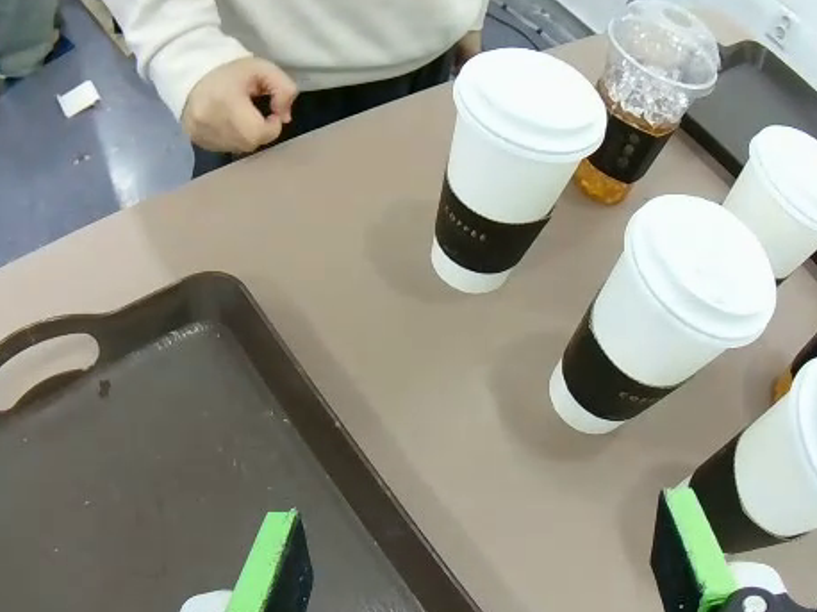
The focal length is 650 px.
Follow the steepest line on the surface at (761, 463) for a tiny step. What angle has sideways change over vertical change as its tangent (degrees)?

7 deg

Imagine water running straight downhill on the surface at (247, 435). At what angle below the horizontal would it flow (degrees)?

1 deg

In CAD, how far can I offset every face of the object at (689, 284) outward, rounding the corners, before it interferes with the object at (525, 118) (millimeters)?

46 mm

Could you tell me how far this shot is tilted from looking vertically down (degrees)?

34 deg

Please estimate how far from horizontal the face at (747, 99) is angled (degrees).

0 deg

